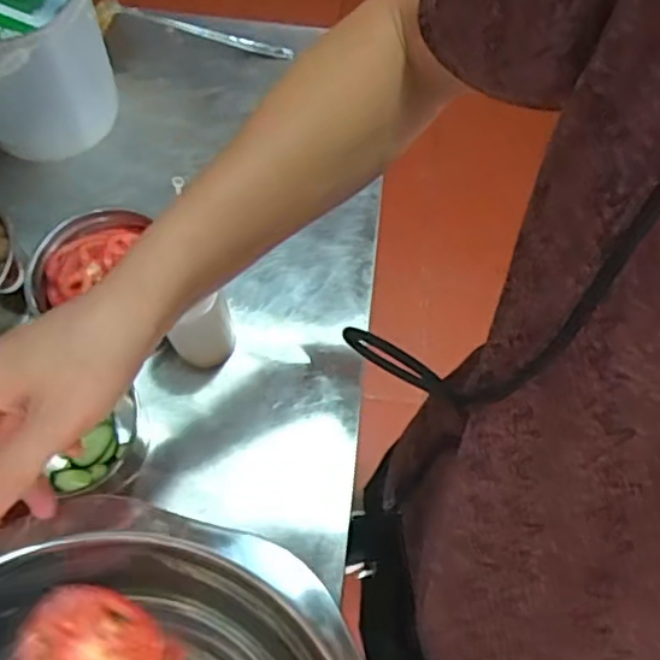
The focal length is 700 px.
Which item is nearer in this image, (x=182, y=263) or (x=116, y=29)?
(x=182, y=263)

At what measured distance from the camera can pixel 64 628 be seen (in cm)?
45.2

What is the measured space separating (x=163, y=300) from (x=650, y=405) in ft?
0.817

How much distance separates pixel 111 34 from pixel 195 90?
0.123m

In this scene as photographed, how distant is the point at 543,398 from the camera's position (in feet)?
1.030

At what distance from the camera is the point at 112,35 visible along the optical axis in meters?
0.855

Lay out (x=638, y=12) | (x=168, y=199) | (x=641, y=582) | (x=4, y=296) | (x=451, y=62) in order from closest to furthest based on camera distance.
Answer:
(x=638, y=12) < (x=641, y=582) < (x=451, y=62) < (x=4, y=296) < (x=168, y=199)

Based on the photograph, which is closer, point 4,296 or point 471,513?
point 471,513

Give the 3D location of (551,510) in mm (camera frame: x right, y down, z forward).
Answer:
(101, 82, 323)

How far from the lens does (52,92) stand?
0.745m

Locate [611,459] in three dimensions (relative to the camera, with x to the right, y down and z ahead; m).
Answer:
(0.113, 0.052, 0.284)

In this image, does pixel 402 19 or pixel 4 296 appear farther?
pixel 4 296

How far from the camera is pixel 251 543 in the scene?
44.6 cm

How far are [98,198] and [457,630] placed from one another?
2.181 feet

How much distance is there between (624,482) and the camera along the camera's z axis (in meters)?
0.281

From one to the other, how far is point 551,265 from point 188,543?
0.929 feet

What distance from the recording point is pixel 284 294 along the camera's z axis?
2.538ft

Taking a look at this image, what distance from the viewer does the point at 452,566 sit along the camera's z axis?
1.277 ft

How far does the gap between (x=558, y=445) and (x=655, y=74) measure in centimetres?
15.9

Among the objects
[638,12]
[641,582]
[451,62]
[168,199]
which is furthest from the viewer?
[168,199]

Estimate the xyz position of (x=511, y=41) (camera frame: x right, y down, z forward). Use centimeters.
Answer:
(8.2, -13.0, 31.1)

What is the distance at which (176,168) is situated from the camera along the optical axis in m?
0.838

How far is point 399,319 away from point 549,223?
497mm
